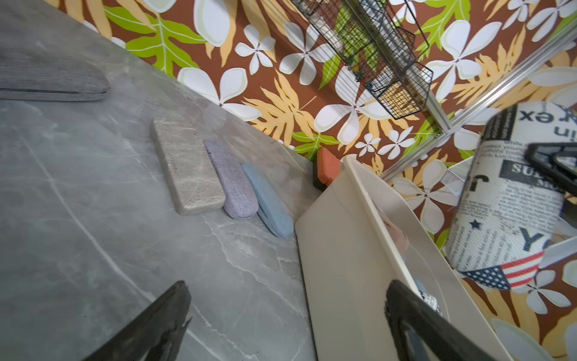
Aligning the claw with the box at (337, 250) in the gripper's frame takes 7.7 cm to the right and 14.0 cm down.
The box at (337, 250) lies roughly 22.9 cm from the fingertips.
